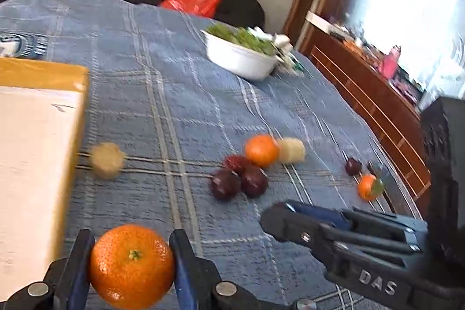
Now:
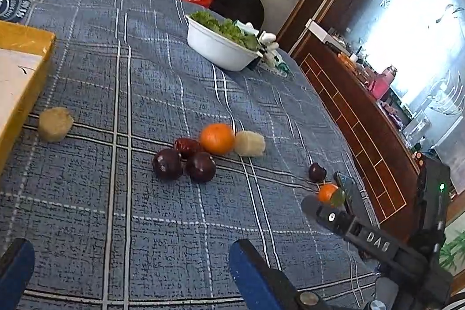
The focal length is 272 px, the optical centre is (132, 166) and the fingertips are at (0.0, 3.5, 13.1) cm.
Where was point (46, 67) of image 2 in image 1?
[85, 102]
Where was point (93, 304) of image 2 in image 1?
out of view
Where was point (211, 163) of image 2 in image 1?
[262, 176]
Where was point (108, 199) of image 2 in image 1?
[175, 228]
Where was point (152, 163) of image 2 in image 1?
[208, 186]
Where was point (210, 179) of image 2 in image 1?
[262, 192]
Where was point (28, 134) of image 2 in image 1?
[80, 174]
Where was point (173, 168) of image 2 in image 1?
[229, 188]
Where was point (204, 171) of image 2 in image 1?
[258, 185]
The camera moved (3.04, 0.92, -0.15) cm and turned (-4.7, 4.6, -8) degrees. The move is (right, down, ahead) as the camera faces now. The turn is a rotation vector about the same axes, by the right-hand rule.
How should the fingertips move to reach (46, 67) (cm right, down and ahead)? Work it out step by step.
In image 1: (85, 102)
Lens distortion: too large to triangulate
Depth by eye ≈ 25.4 cm
Right of the camera ≈ -8.8 cm
Down from the camera ≈ -10.1 cm
From the fingertips = (right, down, depth) − fingertips = (-8.8, -10.1, 25.4) − (0.0, 3.5, 13.1) = (-8.8, -13.6, 12.3) cm
Would the fingertips close on that exact spot? no
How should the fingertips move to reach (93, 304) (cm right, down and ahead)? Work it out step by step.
In image 1: out of view, so can't triangulate
Depth by eye ≈ 16.2 cm
Right of the camera ≈ -2.6 cm
Down from the camera ≈ 9.1 cm
From the fingertips = (right, down, depth) − fingertips = (-2.6, 9.1, 16.2) − (0.0, 3.5, 13.1) = (-2.6, 5.6, 3.1) cm
Would the fingertips close on that exact spot? no
